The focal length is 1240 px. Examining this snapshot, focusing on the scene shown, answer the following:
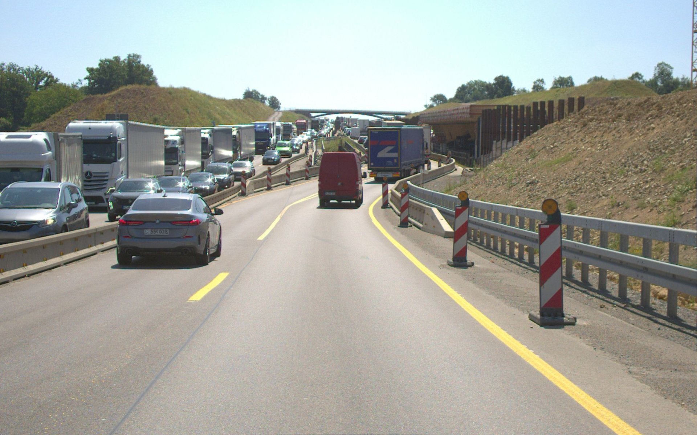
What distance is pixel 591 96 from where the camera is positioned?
7631cm

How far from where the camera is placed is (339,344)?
1277 cm

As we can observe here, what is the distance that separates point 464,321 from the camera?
1519 cm

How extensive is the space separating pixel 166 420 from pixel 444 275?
47.8 ft

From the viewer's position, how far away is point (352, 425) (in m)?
8.41

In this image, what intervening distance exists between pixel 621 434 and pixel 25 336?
719cm

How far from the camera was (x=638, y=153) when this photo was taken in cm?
4656

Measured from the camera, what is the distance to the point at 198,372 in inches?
426

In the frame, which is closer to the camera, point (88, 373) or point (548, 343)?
point (88, 373)

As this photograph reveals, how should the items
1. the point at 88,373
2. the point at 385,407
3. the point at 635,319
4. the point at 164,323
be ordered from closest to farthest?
the point at 385,407 < the point at 88,373 < the point at 164,323 < the point at 635,319

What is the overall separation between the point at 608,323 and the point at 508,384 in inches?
211

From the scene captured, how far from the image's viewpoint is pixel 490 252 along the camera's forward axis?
30207mm

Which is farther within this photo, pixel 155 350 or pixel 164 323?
pixel 164 323

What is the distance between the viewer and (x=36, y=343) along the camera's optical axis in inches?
499

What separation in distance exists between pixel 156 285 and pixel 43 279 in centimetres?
239

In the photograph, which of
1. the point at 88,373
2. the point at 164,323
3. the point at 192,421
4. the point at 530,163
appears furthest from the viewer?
the point at 530,163

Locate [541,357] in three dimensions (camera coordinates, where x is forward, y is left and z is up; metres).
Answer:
(12.05, -1.89, -1.39)

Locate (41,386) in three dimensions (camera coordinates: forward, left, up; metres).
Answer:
(9.88, 2.42, -1.37)

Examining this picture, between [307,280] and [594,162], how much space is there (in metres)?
32.4

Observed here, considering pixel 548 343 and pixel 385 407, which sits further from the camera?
pixel 548 343

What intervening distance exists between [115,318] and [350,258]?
12481 mm

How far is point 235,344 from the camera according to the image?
12.7m

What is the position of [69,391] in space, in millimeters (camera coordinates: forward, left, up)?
(9600, 2137, -1372)
